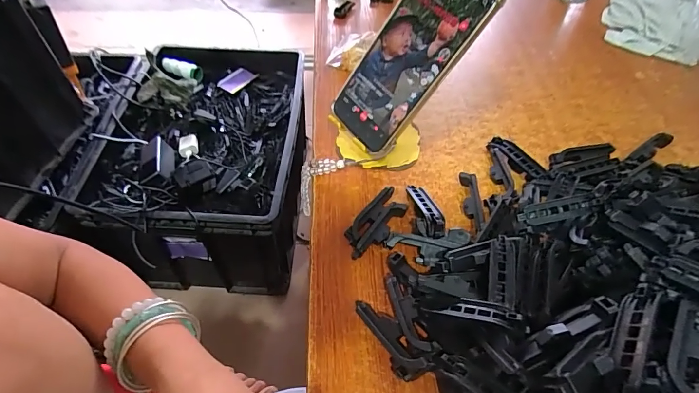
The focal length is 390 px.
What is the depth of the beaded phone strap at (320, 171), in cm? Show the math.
Opposite edges: (343, 159), (303, 215)
Physical size ≈ 7.5 cm
Size in pixels = √((343 − 303)² + (215 − 159)²) = 69 px
Depth = focal length × physical size / size in pixels = 390 × 7.5 / 69 = 42.4 cm
